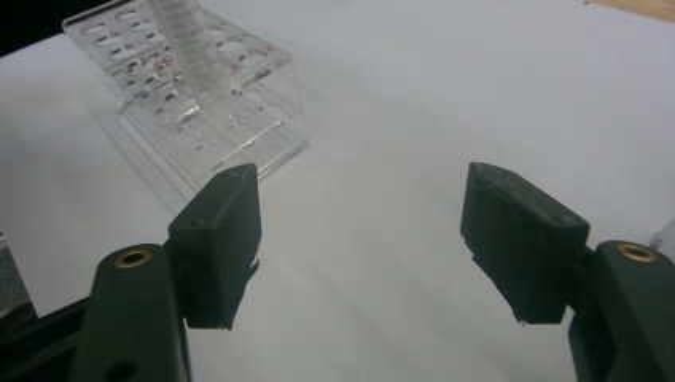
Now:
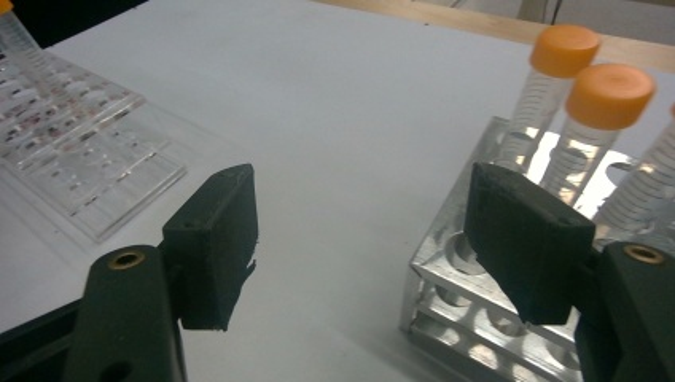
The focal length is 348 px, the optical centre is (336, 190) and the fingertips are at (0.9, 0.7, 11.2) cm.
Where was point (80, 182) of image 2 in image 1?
[204, 142]
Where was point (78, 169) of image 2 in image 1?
[204, 128]
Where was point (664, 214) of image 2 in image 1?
out of view
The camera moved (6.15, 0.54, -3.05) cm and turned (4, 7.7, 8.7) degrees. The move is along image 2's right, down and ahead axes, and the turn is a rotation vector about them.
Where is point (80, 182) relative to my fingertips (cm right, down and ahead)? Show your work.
In image 1: (204, 142)
Lens distortion: small
Without the rotation = (204, 142) rotated by (-4, -7.7, -8.7) degrees = (144, 190)
Disparity in x = 144 − 80 = 64 px
Pixels from centre = 144 − 336 = -192 px
Depth = (focal length × move right − pixels from centre × move ahead) ÷ disparity = (348 × 6.15 − (-192) × (-3.05)) ÷ 64 = (2140.2 − 585.6) ÷ 64 = 1554.6 ÷ 64 = 24.3 cm
Right of the camera ≈ -18.2 cm
Down from the camera ≈ -0.6 cm
Offset = (right, down, depth) − fingertips = (-18.2, -0.6, 24.3) − (0.9, 0.7, 11.2) = (-19.1, -1.3, 13.1) cm
Would the fingertips close on that exact spot? no
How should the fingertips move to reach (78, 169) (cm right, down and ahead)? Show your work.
In image 1: (204, 128)
Lens distortion: small
Without the rotation = (204, 128) rotated by (-4, -7.7, -8.7) degrees = (142, 175)
Disparity in x = 142 − 78 = 64 px
Pixels from centre = 142 − 336 = -194 px
Depth = (focal length × move right − pixels from centre × move ahead) ÷ disparity = (348 × 6.15 − (-194) × (-3.05)) ÷ 64 = (2140.2 − 591.7) ÷ 64 = 1548.5 ÷ 64 = 24.2 cm
Right of the camera ≈ -18.2 cm
Down from the camera ≈ -1.5 cm
Offset = (right, down, depth) − fingertips = (-18.2, -1.5, 24.2) − (0.9, 0.7, 11.2) = (-19.1, -2.2, 13.0) cm
Would the fingertips close on that exact spot? no
